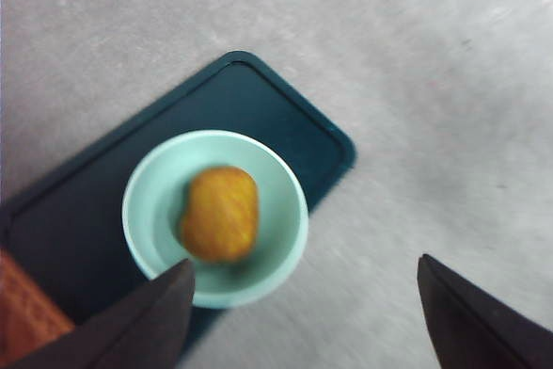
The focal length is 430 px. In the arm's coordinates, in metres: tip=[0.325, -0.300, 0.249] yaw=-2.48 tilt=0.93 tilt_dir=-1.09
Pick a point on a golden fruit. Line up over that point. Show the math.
Golden fruit: at (218, 212)
Going straight down, the gripper lands at: (239, 365)
Gap right in the image ~ -0.026 m
Gap up in the image ~ 0.091 m
Image right, in the arm's axes = (cos(yaw), sin(yaw)) = (cos(-2.48), sin(-2.48)) = (-0.789, -0.614)
Image up, in the arm's axes = (-sin(yaw), cos(yaw)) = (0.614, -0.789)
Move = gap right * image right + gap up * image up = -0.026 * (-0.789, -0.614) + 0.091 * (0.614, -0.789) = (0.076, -0.056) m
Goal = tip + move = (0.325, -0.300) + (0.076, -0.056) = (0.401, -0.356) m
Length of the move = sqrt(0.076**2 + (-0.056)**2) = 0.094 m
Lined up already (within 0.02 m)? 0.094 >= 0.02, so no
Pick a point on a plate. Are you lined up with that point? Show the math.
Plate: at (279, 255)
Going straight down, the gripper lands at: (239, 365)
Gap right in the image ~ 0.019 m
Gap up in the image ~ 0.065 m
Image right, in the arm's axes = (cos(yaw), sin(yaw)) = (cos(-2.48), sin(-2.48)) = (-0.789, -0.614)
Image up, in the arm's axes = (-sin(yaw), cos(yaw)) = (0.614, -0.789)
Move = gap right * image right + gap up * image up = 0.019 * (-0.789, -0.614) + 0.065 * (0.614, -0.789) = (0.025, -0.063) m
Goal = tip + move = (0.325, -0.300) + (0.025, -0.063) = (0.350, -0.363) m
Length of the move = sqrt(0.025**2 + (-0.063)**2) = 0.068 m
Lined up (within 0.02 m)? 0.068 >= 0.02, so no
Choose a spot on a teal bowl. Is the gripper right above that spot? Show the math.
Teal bowl: at (150, 186)
Going straight down, the gripper lands at: (239, 365)
Gap right in the image ~ -0.075 m
Gap up in the image ~ 0.108 m
Image right, in the arm's axes = (cos(yaw), sin(yaw)) = (cos(-2.48), sin(-2.48)) = (-0.789, -0.614)
Image up, in the arm's axes = (-sin(yaw), cos(yaw)) = (0.614, -0.789)
Move = gap right * image right + gap up * image up = -0.075 * (-0.789, -0.614) + 0.108 * (0.614, -0.789) = (0.125, -0.039) m
Goal = tip + move = (0.325, -0.300) + (0.125, -0.039) = (0.450, -0.339) m
Length of the move = sqrt(0.125**2 + (-0.039)**2) = 0.131 m
Lined up (within 0.02 m)? 0.131 >= 0.02, so no
